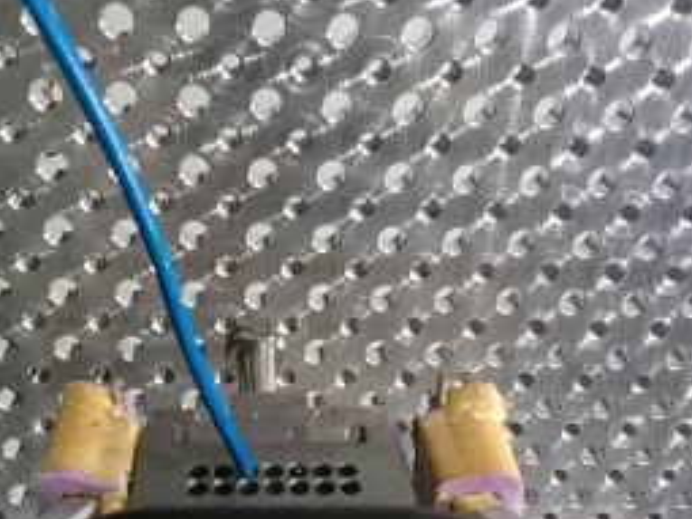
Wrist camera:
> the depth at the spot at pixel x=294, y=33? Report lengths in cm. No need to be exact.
22 cm, roughly.
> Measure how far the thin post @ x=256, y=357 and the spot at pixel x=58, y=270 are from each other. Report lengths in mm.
~66 mm
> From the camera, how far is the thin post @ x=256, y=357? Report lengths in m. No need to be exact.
It's roughly 0.25 m from the lens.
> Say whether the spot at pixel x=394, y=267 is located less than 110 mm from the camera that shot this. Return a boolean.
False
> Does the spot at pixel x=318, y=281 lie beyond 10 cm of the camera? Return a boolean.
True
